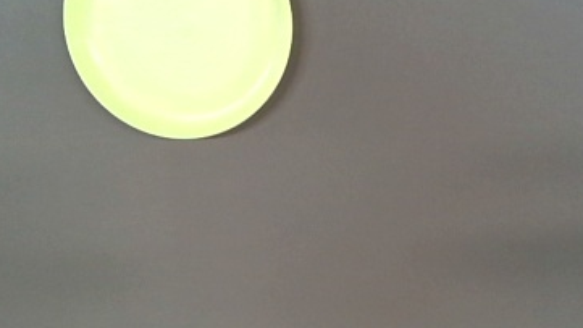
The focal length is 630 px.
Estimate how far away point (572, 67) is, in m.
0.52
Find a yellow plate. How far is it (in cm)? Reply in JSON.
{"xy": [180, 21], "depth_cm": 51.5}
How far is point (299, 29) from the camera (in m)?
0.52
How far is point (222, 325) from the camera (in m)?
0.59
